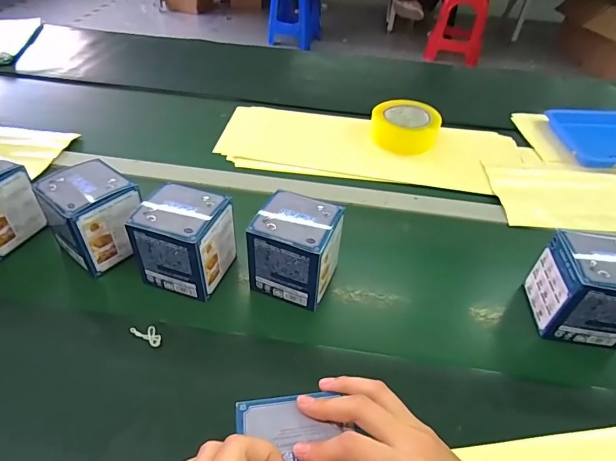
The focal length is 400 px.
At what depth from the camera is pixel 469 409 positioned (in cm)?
36.6

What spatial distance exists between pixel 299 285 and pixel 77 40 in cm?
98.2

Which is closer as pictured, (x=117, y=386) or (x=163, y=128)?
(x=117, y=386)

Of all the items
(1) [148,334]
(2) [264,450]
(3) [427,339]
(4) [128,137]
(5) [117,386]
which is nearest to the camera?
(2) [264,450]

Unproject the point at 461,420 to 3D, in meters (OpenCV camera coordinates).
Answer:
(0.139, 0.171, 0.364)

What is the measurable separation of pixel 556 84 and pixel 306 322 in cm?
104.8

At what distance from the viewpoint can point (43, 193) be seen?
1.421 feet

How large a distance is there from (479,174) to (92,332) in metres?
0.60

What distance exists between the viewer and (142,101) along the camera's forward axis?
0.78m

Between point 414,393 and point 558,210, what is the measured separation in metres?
0.39

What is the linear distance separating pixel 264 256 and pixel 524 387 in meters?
0.30

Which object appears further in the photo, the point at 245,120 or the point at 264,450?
the point at 245,120

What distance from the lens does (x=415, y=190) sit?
2.099 ft

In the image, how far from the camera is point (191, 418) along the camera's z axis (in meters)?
0.37

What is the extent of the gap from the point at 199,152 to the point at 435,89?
100.0 cm

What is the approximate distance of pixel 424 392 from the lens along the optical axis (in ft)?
1.26

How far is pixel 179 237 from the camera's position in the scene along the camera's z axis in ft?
1.29

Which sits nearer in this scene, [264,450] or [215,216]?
[264,450]

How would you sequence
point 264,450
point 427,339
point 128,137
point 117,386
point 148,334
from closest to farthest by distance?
point 264,450 → point 117,386 → point 148,334 → point 427,339 → point 128,137

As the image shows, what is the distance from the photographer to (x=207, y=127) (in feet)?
2.40

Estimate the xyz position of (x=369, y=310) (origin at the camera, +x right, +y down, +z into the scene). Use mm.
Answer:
(92, 121, 605)

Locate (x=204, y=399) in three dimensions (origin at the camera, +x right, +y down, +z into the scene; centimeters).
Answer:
(-10.0, 16.3, 38.8)

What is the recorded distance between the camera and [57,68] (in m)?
0.89
